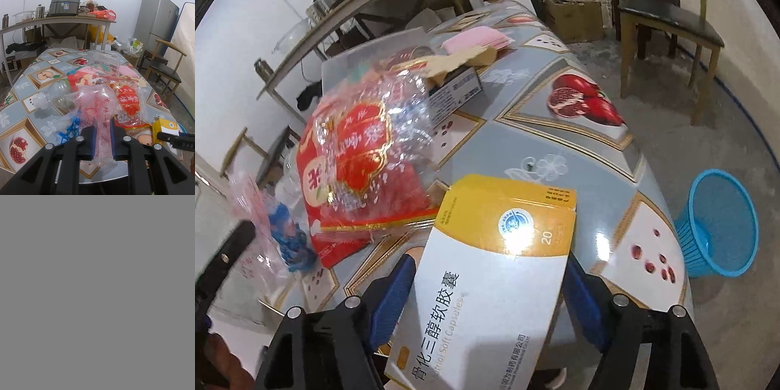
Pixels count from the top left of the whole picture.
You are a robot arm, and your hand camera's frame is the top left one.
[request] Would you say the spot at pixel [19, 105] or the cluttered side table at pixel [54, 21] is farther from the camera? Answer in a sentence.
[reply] Of the spot at pixel [19, 105] and the cluttered side table at pixel [54, 21], the one sitting further away is the cluttered side table at pixel [54, 21].
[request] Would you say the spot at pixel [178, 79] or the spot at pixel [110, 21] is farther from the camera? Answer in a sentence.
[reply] Of the spot at pixel [178, 79] and the spot at pixel [110, 21], the one sitting further away is the spot at pixel [178, 79].
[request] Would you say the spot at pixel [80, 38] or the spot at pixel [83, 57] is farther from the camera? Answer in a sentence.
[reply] Of the spot at pixel [80, 38] and the spot at pixel [83, 57], the one sitting further away is the spot at pixel [80, 38].
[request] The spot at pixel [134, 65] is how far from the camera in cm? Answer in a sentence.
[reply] The distance from the camera to the spot at pixel [134, 65] is 155.3cm.
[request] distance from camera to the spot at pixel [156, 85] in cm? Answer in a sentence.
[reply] The camera sees the spot at pixel [156, 85] at a depth of 144.4cm.
